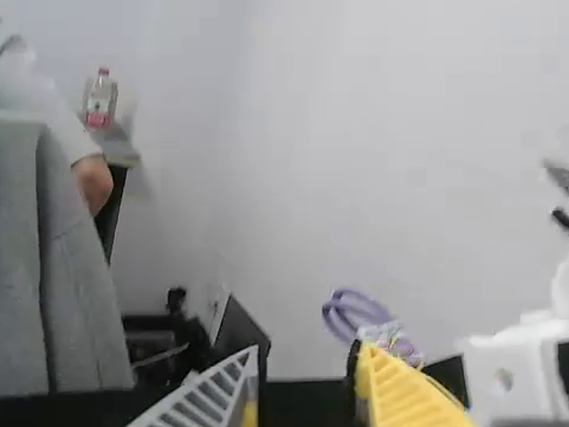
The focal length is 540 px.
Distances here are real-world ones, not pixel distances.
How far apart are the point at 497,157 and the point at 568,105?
0.119 metres

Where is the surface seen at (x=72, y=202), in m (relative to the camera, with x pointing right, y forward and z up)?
(-0.214, 0.552, 0.011)

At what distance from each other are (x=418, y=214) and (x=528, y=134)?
228 mm

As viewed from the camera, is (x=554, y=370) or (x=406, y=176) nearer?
(x=554, y=370)

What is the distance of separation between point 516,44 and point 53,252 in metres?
0.656

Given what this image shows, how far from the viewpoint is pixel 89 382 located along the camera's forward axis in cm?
58.3

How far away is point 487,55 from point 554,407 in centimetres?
71.5

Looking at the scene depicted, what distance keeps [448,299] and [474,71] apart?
356mm

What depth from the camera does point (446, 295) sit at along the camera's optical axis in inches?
33.82

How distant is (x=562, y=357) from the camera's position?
7.05 inches

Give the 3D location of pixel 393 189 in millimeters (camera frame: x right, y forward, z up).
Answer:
(194, 950, 42)

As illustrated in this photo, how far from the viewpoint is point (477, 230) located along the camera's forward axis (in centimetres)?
80.9

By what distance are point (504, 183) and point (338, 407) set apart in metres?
0.416

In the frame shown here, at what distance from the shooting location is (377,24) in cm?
97.1

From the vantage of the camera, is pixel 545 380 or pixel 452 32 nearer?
pixel 545 380

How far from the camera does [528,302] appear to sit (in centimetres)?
74.5

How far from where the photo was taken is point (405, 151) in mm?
922

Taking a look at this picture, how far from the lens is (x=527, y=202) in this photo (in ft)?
2.439

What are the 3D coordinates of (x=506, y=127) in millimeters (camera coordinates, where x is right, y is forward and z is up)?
(318, 765, 124)

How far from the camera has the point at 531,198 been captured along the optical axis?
0.737 metres
